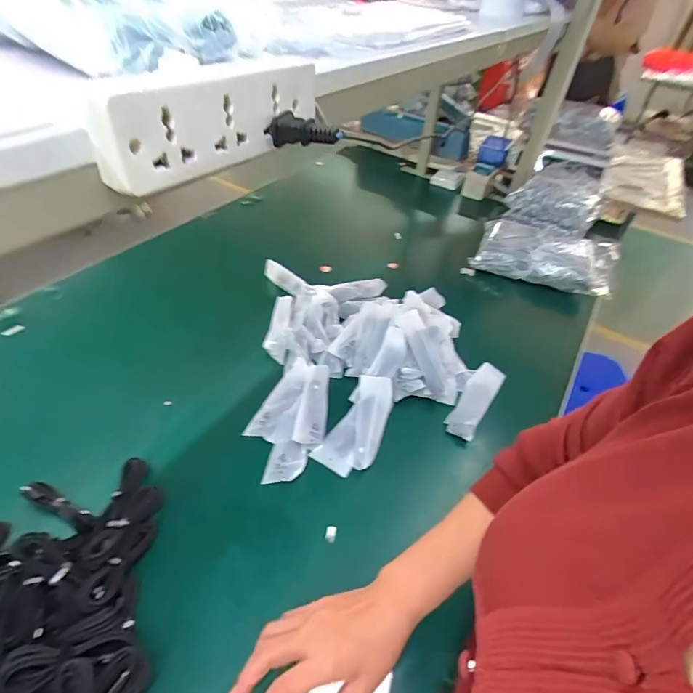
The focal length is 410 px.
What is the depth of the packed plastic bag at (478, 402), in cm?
70.1
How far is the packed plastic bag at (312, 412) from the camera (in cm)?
66.6
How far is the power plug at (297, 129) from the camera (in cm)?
28.9
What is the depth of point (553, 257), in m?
1.04
